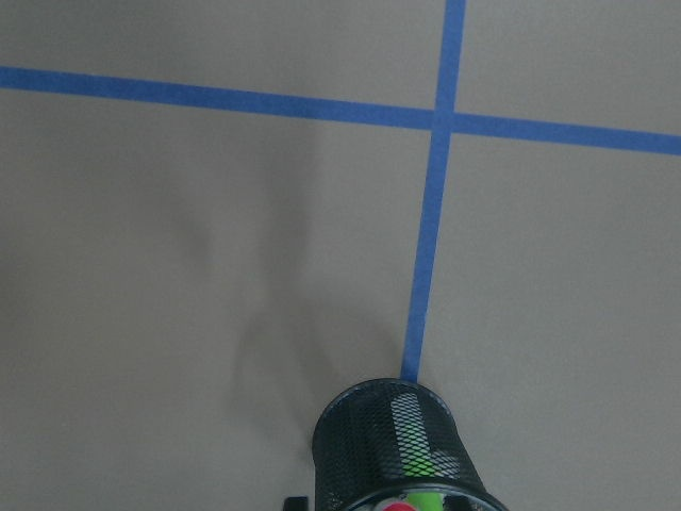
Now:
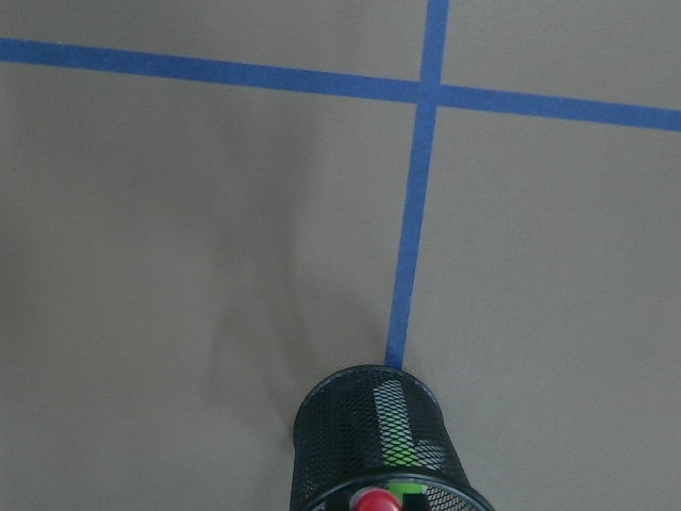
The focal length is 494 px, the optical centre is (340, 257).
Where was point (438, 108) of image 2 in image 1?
[452, 134]
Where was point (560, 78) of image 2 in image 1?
[566, 106]
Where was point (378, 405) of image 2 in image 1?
[397, 417]
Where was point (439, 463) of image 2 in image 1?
[456, 473]
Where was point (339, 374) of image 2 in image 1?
[358, 387]
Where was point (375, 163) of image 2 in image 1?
[392, 186]
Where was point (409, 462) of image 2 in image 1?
[427, 472]
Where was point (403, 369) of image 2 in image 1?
[418, 382]
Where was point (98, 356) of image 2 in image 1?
[125, 372]
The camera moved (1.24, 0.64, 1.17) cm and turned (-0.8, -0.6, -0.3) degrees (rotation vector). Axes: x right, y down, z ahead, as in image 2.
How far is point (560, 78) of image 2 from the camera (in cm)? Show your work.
Same point in image 1: (566, 106)
Lens distortion: small
Without the rotation = (566, 106) rotated by (0.8, 0.6, 0.3) degrees = (574, 99)
Disparity in y = 99 - 78 = 21 px
Pixels from centre = 99 - 257 = -158 px
Depth = (focal length × move down - pixels from centre × move ahead) / disparity = (494 × 0.64 - (-158) × 1.17) / 21 = (316.16 - (-184.86)) / 21 = 501.02 / 21 = 23.9 cm
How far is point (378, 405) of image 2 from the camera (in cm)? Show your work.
Same point in image 1: (397, 417)
Lens distortion: small
Without the rotation = (397, 417) rotated by (0.8, 0.6, 0.3) degrees = (401, 410)
Disparity in x = 401 - 378 = 23 px
Pixels from centre = 401 - 340 = 61 px
Depth = (focal length × move right - pixels from centre × move ahead) / disparity = (494 × 1.24 - 61 × 1.17) / 23 = (612.56 - 71.37) / 23 = 541.19 / 23 = 23.5 cm
